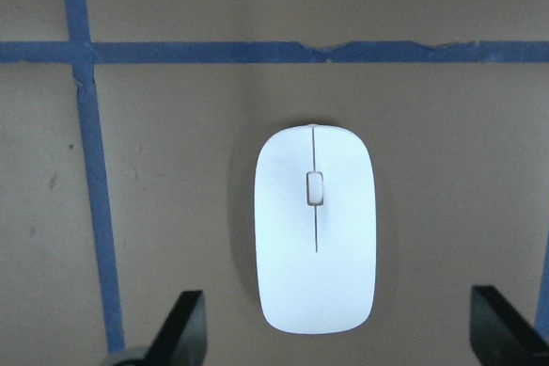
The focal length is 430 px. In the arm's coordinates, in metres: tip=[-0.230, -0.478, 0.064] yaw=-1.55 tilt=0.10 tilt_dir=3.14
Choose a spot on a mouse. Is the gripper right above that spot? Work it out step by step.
Mouse: pixel (314, 173)
Where the gripper would land: (328, 244)
Error right in the picture ≈ -0.006 m
Error up in the picture ≈ 0.035 m
Picture right, in the arm's axes = (cos(yaw), sin(yaw)) = (cos(-1.55), sin(-1.55)) = (0.021, -1.000)
Picture up, in the arm's axes = (-sin(yaw), cos(yaw)) = (1.000, 0.021)
Move = error right × picture right + error up × picture up = -0.006 × (0.021, -1.000) + 0.035 × (1.000, 0.021) = (0.035, 0.007) m
New position = tip + move = (-0.230, -0.478) + (0.035, 0.007) = (-0.195, -0.471) m
Length of the move = √(0.035² + 0.007²) = 0.036 m
Lined up (within 0.02 m)? 0.036 ≥ 0.02, so no
